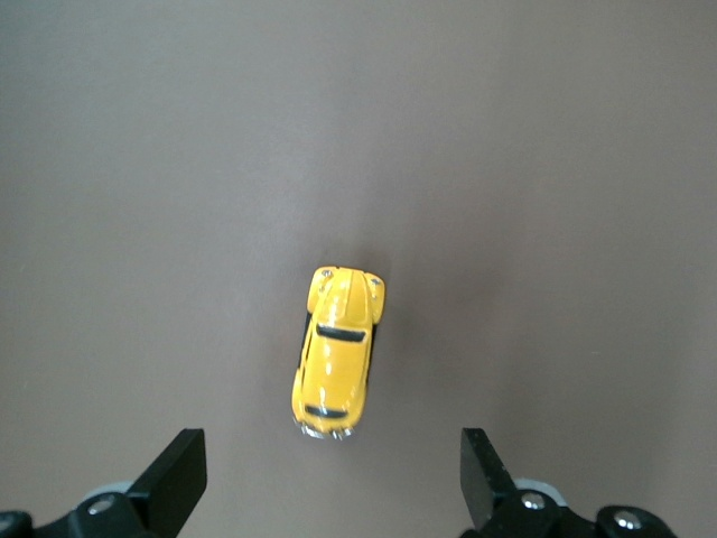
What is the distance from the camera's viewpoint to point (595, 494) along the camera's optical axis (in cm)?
30.6

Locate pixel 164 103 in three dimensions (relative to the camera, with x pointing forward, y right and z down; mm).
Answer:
(274, -126, -108)

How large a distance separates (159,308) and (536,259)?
252 mm

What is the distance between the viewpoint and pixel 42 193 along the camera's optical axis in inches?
10.77

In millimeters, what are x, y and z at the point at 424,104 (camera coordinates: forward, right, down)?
(282, 40, -110)

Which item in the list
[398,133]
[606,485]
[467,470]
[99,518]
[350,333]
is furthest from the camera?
[606,485]

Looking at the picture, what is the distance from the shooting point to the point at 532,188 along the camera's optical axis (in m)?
0.290

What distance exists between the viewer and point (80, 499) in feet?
0.944

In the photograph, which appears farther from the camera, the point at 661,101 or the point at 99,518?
the point at 661,101

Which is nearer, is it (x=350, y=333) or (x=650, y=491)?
(x=350, y=333)

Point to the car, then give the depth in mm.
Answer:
(335, 351), 259 mm

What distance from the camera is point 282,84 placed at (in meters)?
0.277

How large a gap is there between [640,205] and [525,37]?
0.137 m

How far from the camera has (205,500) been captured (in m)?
0.293

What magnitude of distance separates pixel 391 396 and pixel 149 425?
0.534 feet

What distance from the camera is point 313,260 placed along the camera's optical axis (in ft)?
0.939

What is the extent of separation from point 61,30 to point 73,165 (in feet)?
0.270

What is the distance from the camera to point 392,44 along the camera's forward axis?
27.9 centimetres
